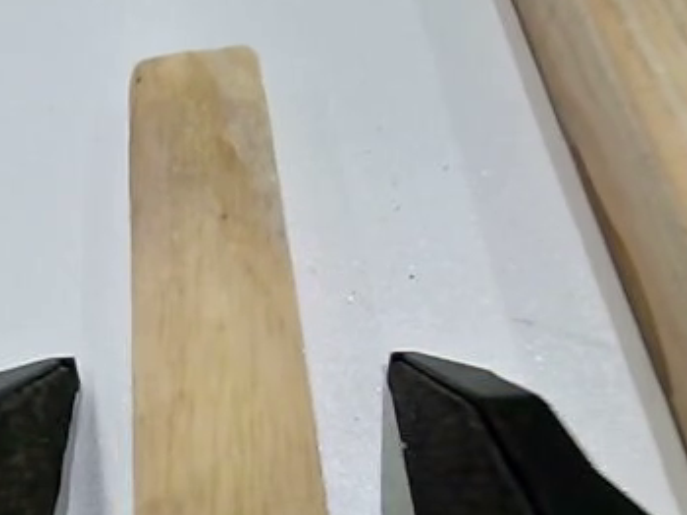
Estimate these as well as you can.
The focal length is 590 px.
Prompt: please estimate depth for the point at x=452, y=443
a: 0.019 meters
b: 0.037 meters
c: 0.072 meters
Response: c: 0.072 meters

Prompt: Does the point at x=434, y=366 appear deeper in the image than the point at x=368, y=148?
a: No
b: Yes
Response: a: No

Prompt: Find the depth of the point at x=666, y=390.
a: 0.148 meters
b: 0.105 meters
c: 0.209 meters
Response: b: 0.105 meters

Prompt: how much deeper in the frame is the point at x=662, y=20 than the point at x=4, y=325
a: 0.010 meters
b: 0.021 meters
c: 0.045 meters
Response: b: 0.021 meters

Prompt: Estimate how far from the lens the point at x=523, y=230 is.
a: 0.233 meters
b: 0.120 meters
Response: b: 0.120 meters

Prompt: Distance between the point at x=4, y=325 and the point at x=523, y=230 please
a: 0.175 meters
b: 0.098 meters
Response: b: 0.098 meters

